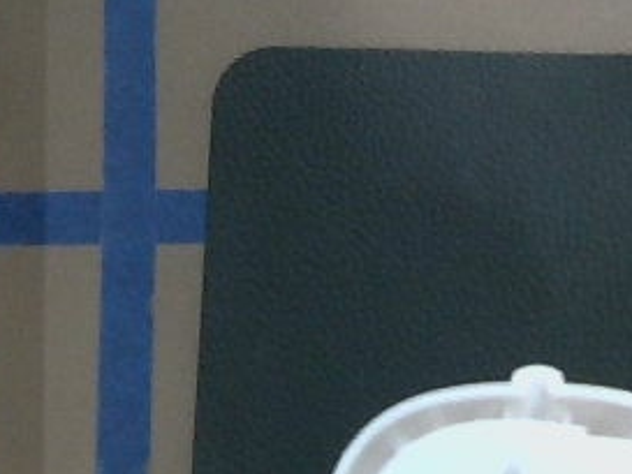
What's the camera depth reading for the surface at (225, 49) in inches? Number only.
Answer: 7.9
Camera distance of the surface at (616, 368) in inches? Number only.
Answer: 7.3
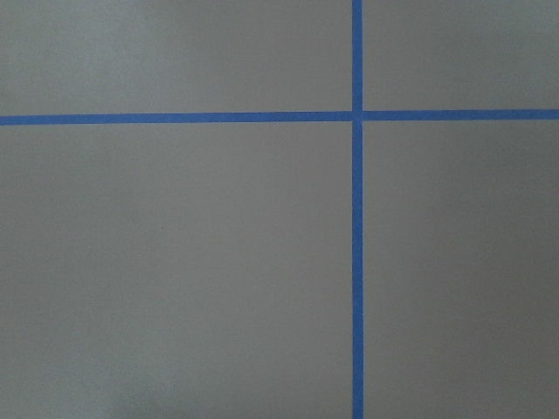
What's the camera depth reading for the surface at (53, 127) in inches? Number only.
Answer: 16.5
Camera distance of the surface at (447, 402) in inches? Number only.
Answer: 14.6
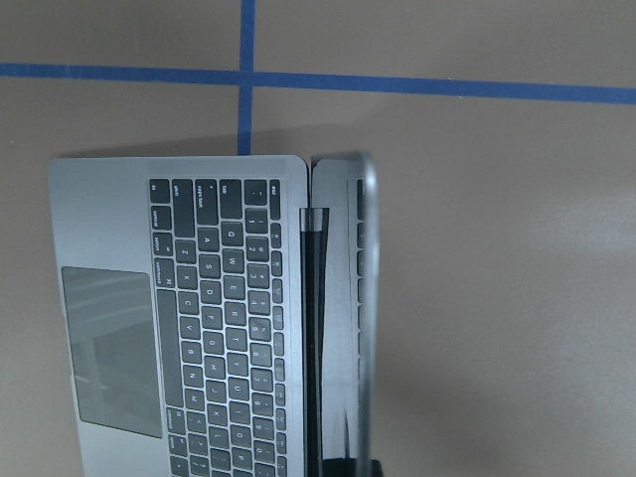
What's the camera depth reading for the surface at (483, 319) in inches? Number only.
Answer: 13.1
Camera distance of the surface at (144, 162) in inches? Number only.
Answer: 13.4
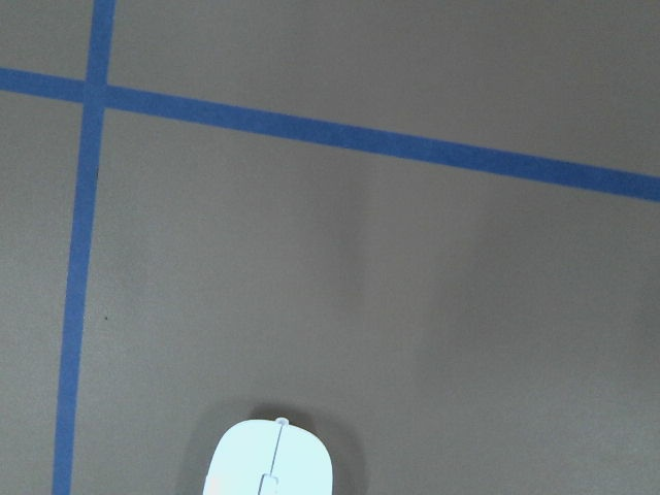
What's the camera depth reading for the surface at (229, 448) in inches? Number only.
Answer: 8.6
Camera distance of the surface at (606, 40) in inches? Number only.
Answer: 7.6
